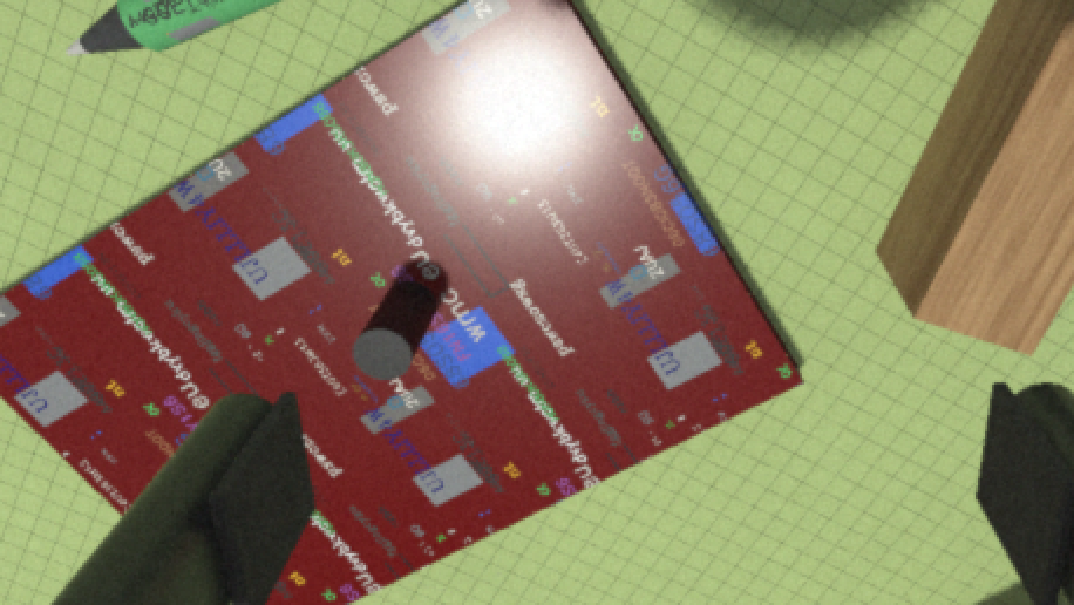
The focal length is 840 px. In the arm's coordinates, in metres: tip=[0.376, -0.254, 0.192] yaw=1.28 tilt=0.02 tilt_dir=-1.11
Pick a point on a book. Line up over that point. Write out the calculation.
Book: pixel (369, 200)
Going straight down, the gripper lands at: (651, 113)
Error right in the picture ≈ -0.079 m
Error up in the picture ≈ -0.023 m
Picture right, in the arm's axes = (cos(yaw), sin(yaw)) = (cos(1.28), sin(1.28)) = (0.287, 0.958)
Picture up, in the arm's axes = (-sin(yaw), cos(yaw)) = (-0.958, 0.287)
Move = error right * picture right + error up * picture up = -0.079 * (0.287, 0.958) + (-0.023) * (-0.958, 0.287) = (-0.001, -0.082) m
New position = tip + move = (0.376, -0.254) + (-0.001, -0.082) = (0.375, -0.336) m
Length of the move = sqrt((-0.001)^2 + (-0.082)^2) = 0.082 m
Lined up already (within 0.02 m)? 0.082 >= 0.02, so no
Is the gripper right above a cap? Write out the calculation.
Cap: pixel (395, 331)
Going straight down, the gripper lands at: (651, 113)
Error right in the picture ≈ -0.067 m
Error up in the picture ≈ -0.048 m
Picture right, in the arm's axes = (cos(yaw), sin(yaw)) = (cos(1.28), sin(1.28)) = (0.287, 0.958)
Picture up, in the arm's axes = (-sin(yaw), cos(yaw)) = (-0.958, 0.287)
Move = error right * picture right + error up * picture up = -0.067 * (0.287, 0.958) + (-0.048) * (-0.958, 0.287) = (0.027, -0.078) m
New position = tip + move = (0.376, -0.254) + (0.027, -0.078) = (0.403, -0.332) m
Length of the move = sqrt(0.027^2 + (-0.078)^2) = 0.083 m
Lined up (within 0.02 m)? 0.083 >= 0.02, so no
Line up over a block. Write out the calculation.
Block: pixel (1037, 151)
Going straight down, the gripper lands at: (651, 113)
Error right in the picture ≈ 0.090 m
Error up in the picture ≈ 0.002 m
Picture right, in the arm's axes = (cos(yaw), sin(yaw)) = (cos(1.28), sin(1.28)) = (0.287, 0.958)
Picture up, in the arm's axes = (-sin(yaw), cos(yaw)) = (-0.958, 0.287)
Move = error right * picture right + error up * picture up = 0.090 * (0.287, 0.958) + 0.002 * (-0.958, 0.287) = (0.024, 0.087) m
New position = tip + move = (0.376, -0.254) + (0.024, 0.087) = (0.400, -0.167) m
Length of the move = sqrt(0.024^2 + 0.087^2) = 0.090 m
Lined up already (within 0.02 m)? 0.090 >= 0.02, so no
